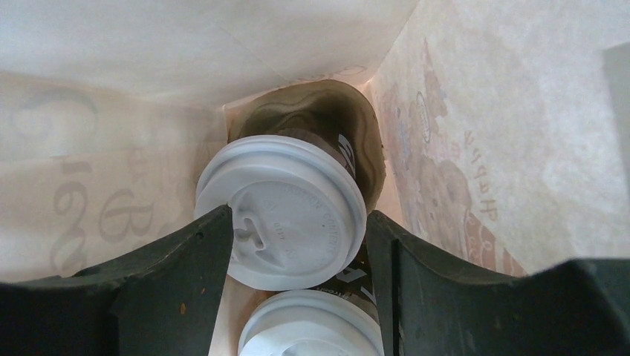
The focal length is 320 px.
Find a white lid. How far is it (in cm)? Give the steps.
Pixel: (287, 188)
Edges: (239, 139), (323, 281)
Size in pixels = √((323 - 239)² + (281 - 139)²) = 165 px
True size ≈ 7.7 cm
Depth = focal length · true size / size in pixels = 320 · 7.7 / 165 = 14.9 cm
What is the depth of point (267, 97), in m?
0.24
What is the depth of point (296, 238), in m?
0.15
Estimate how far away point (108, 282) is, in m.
0.06
